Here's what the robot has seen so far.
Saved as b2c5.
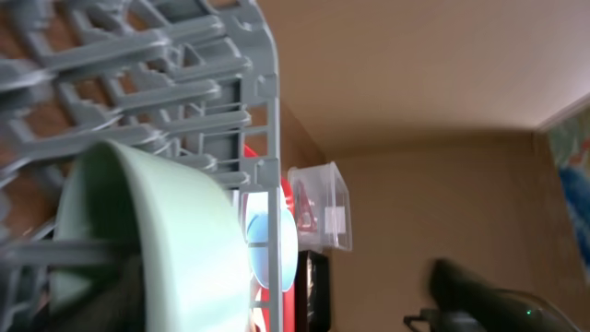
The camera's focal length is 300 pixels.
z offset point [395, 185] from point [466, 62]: 0.544 metres
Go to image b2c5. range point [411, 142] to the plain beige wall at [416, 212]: 0.258 metres
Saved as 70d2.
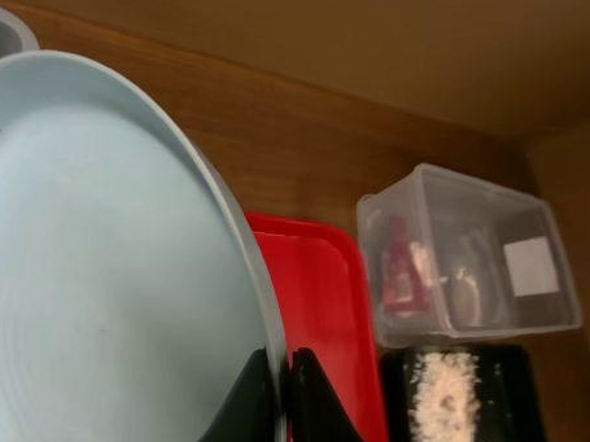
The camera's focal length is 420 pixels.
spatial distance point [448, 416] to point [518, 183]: 0.513 metres
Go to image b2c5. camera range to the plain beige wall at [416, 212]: 1.086 metres
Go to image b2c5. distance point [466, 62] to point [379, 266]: 0.760 metres
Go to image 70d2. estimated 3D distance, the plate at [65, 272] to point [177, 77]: 0.351 metres
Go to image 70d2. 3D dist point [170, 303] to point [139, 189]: 0.031 metres
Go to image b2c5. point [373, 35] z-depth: 0.494 metres
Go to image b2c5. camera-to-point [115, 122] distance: 0.220 metres
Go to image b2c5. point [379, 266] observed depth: 1.084 metres
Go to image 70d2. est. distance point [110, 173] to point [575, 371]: 0.859 metres
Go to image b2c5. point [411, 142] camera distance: 1.037 metres
